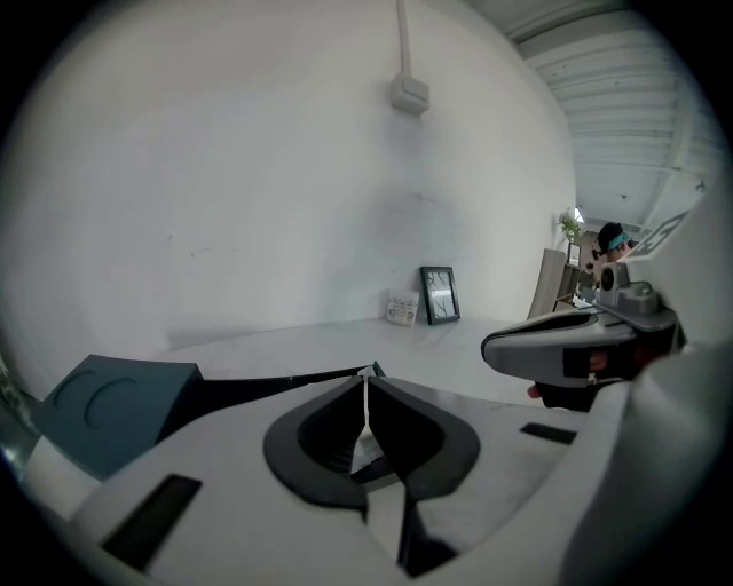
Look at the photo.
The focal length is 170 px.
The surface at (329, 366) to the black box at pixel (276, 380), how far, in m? ~0.104 metres
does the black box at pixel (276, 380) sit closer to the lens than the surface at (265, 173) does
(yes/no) yes
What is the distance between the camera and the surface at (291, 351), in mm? ~296 millimetres
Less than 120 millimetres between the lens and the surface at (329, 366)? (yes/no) no
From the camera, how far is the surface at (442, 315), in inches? ~17.3 inches
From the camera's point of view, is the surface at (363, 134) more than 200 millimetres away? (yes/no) yes
